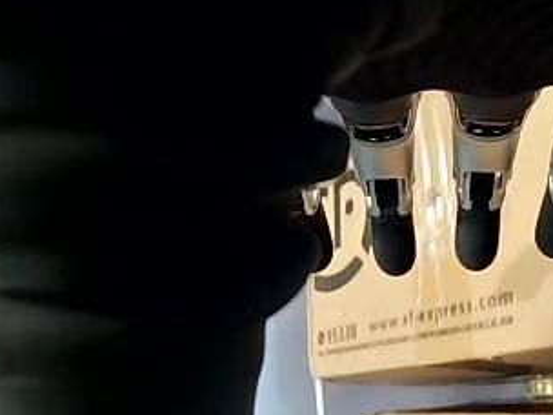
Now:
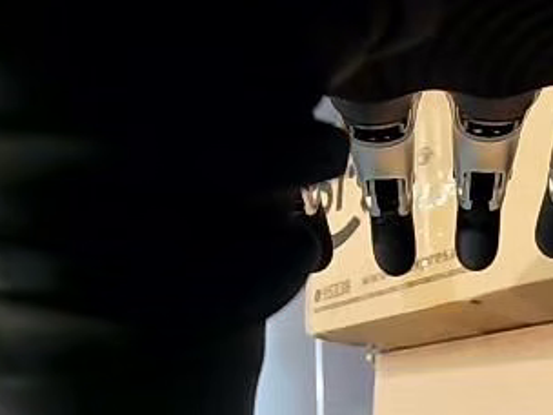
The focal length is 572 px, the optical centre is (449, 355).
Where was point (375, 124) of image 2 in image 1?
on the gripper
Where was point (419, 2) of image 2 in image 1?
on the gripper
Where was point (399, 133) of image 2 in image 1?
on the gripper
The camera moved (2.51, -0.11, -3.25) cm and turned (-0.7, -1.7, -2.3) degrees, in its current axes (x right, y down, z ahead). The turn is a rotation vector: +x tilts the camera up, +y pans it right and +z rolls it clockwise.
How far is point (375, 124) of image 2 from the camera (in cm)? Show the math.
Match in image 1: it moves with the camera, so can't triangulate
Depth by eye ≈ 12.7 cm
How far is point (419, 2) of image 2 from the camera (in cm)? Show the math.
Match in image 1: it moves with the camera, so can't triangulate
Depth by eye ≈ 6.0 cm
